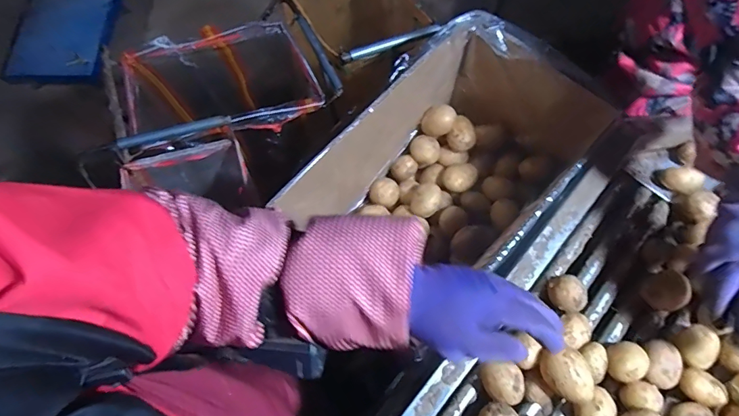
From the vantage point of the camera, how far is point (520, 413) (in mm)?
463

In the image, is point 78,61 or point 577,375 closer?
point 577,375

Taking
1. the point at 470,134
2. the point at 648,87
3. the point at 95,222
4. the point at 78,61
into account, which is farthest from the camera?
the point at 78,61

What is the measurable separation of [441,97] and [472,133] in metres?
0.08

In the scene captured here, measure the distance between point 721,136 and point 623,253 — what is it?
0.19 m

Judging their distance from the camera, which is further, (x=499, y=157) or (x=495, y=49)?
(x=499, y=157)

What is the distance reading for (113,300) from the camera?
0.22 m

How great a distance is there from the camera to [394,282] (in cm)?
32.2

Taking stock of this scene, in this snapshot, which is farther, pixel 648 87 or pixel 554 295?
pixel 648 87

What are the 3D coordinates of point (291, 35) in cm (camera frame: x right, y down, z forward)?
(-12.9, -28.8, 74.7)

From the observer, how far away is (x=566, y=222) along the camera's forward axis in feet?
1.62

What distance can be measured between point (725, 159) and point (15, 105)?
170.6 centimetres

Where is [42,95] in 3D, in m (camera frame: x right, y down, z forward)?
(-0.990, -0.341, 1.372)

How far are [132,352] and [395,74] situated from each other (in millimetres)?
466

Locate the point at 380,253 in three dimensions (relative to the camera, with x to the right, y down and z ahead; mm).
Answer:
(9, 35, 334)

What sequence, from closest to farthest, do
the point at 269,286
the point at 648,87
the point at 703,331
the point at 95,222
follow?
1. the point at 95,222
2. the point at 269,286
3. the point at 703,331
4. the point at 648,87

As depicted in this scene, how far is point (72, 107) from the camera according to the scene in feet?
4.61

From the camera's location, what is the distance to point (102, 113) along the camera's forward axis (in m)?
1.43

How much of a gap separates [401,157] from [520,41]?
24.9cm

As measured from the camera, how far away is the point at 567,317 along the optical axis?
0.48m

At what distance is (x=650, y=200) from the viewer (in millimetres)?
567

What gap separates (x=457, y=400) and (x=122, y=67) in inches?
28.13

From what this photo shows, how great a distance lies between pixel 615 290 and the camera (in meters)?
0.52
